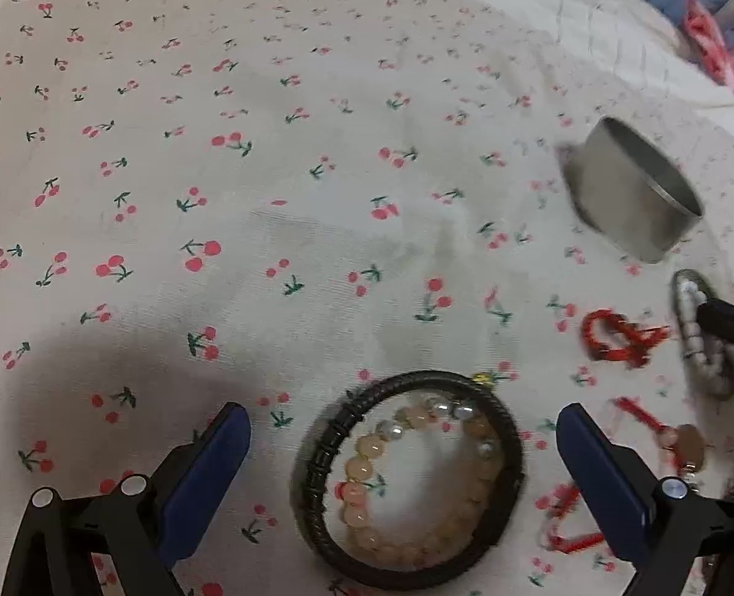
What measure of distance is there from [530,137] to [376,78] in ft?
0.338

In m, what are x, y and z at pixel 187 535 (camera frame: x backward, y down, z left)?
(-0.065, 0.052, 0.042)

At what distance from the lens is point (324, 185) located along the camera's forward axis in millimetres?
157

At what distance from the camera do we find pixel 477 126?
18.1cm

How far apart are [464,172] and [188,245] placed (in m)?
0.127

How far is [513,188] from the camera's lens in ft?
0.551

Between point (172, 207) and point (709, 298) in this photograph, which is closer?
point (172, 207)

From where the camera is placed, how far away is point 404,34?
0.843 ft

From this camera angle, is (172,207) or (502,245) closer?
(172,207)

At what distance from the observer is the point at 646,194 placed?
168 millimetres

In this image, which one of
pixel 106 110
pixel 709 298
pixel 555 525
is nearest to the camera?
pixel 555 525

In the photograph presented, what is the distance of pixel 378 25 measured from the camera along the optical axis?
25.8 cm

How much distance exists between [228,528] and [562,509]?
0.123 meters

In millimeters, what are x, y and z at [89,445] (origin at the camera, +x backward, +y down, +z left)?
(-83, 42, 84)

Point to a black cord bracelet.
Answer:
(409, 478)

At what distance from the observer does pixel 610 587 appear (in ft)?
0.320

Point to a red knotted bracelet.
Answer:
(616, 336)

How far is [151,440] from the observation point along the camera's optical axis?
9.4cm

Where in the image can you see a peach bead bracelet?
[403, 521]

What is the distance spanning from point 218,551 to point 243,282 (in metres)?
0.089

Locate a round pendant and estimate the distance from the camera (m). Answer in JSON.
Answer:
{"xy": [690, 449], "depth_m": 0.133}
